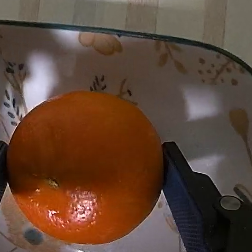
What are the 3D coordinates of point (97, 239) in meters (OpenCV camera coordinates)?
(-0.009, 0.044, 0.103)

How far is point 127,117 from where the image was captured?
0.103m

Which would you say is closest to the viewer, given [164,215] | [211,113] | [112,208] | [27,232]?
[112,208]

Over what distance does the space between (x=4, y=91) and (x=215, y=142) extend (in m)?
0.114

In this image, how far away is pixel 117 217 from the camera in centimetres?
9.8

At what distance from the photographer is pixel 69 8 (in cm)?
13.9

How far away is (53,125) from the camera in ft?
0.315

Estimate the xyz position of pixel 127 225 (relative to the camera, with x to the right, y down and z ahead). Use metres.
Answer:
(0.002, 0.037, 0.101)

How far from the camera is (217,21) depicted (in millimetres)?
125

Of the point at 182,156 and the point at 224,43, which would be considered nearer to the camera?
the point at 182,156

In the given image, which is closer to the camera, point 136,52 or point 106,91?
point 136,52

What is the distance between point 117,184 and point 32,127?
3.6cm

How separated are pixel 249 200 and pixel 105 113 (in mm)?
83

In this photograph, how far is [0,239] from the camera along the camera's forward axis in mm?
171

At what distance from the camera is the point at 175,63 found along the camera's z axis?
0.111 m

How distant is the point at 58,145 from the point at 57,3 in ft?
0.285

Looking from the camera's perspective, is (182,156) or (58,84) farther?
(58,84)

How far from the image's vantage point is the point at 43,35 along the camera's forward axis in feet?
0.387

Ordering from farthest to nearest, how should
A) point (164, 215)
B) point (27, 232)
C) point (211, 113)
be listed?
1. point (27, 232)
2. point (164, 215)
3. point (211, 113)

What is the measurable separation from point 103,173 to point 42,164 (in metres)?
0.021

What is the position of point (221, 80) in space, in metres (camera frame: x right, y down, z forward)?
(0.039, -0.017, 0.108)

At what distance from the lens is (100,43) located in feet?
0.375
